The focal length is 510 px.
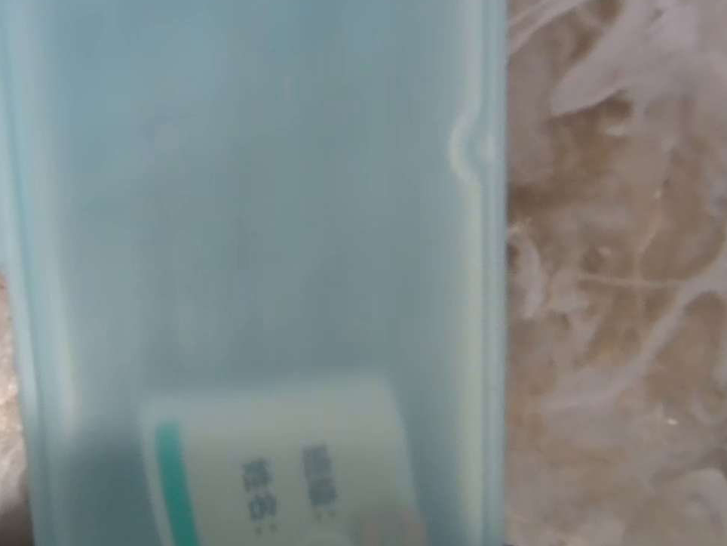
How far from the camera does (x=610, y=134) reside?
0.345 feet

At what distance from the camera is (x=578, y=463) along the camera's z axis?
0.359 feet

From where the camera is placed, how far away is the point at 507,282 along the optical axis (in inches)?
4.03

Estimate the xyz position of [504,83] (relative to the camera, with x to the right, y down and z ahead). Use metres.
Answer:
(0.023, -0.031, 0.099)

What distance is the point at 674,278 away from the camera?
111 millimetres

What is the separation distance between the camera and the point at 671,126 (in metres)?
0.108

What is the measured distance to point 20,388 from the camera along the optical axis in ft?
0.240

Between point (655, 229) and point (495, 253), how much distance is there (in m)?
0.031

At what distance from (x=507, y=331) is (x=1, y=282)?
92 millimetres

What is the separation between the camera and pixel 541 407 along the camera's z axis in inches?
4.19

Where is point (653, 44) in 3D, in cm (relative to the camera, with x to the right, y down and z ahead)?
(4.9, -3.7, 10.6)

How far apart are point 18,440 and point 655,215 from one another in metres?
0.122

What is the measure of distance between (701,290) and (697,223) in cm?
1.2

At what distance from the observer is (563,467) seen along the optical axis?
0.357 feet

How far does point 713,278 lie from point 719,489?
0.039 meters

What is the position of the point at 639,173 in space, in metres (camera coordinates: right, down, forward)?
(0.048, -0.017, 0.107)

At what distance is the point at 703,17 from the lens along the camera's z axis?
0.108 m
